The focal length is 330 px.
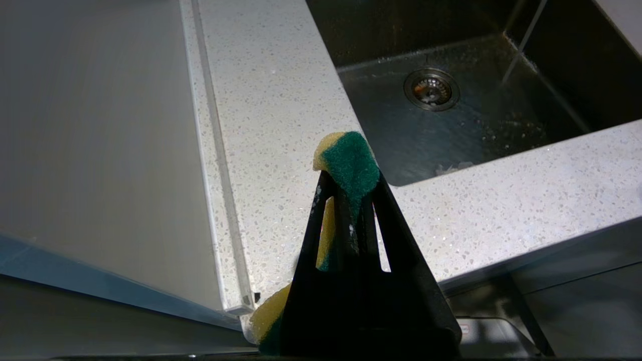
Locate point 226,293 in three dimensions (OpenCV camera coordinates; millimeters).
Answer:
(-75, 86, 257)

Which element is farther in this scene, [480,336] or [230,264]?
[480,336]

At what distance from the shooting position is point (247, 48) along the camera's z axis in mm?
438

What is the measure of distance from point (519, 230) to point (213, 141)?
12.57 inches

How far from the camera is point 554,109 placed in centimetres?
66.4

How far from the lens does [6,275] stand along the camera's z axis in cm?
9.8

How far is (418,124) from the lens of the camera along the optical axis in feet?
2.19

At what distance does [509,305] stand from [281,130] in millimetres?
1039

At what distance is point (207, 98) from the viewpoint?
1.141 ft

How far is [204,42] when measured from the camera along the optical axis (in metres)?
0.44

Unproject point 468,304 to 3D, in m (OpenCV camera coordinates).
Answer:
(0.475, 0.388, 1.044)

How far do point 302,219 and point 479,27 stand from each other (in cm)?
68.0

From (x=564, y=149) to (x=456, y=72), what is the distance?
0.42m

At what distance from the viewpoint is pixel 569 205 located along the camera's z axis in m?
0.34

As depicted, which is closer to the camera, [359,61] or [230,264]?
[230,264]

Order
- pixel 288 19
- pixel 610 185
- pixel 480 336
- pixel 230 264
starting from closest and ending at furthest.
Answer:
pixel 230 264 → pixel 610 185 → pixel 288 19 → pixel 480 336

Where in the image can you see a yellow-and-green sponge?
(351, 155)

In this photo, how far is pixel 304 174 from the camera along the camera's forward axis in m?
0.36
